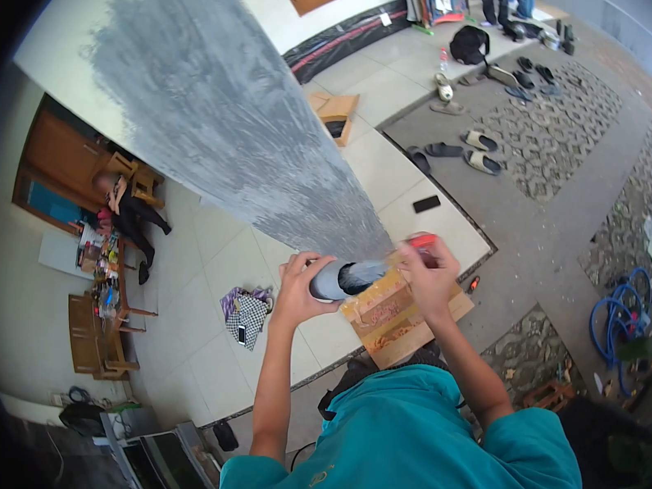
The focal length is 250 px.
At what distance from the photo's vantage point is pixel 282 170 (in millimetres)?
474

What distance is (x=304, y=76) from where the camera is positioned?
6.910ft

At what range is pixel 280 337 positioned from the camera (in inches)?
15.67

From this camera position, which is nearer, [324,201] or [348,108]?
[324,201]

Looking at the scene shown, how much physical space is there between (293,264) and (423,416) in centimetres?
33.3

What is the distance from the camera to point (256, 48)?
25.9cm

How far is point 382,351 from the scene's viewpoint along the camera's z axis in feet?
4.043

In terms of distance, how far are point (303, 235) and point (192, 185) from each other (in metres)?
0.349

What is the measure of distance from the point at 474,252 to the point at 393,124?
42.23 inches

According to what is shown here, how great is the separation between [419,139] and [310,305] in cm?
149.5

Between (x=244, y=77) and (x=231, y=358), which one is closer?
(x=244, y=77)

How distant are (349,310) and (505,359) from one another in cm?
93.5

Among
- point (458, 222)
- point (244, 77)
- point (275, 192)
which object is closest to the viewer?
point (244, 77)

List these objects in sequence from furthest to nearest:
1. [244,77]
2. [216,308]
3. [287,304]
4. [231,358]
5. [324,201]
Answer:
[216,308] > [231,358] > [324,201] > [287,304] > [244,77]

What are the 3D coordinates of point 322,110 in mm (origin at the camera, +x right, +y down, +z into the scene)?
(-47, -1034, 1757)

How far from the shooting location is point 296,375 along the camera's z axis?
1.402m

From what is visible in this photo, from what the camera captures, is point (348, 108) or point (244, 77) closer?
point (244, 77)

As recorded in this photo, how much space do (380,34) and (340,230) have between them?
96.01 inches

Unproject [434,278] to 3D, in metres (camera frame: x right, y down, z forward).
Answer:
(0.143, 0.045, 0.312)

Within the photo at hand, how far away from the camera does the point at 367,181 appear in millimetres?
1516

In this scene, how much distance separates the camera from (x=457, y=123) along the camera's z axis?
1429 mm

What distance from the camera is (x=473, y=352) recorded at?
1.015 feet

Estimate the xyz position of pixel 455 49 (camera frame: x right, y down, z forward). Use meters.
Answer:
(0.985, -1.579, 1.362)
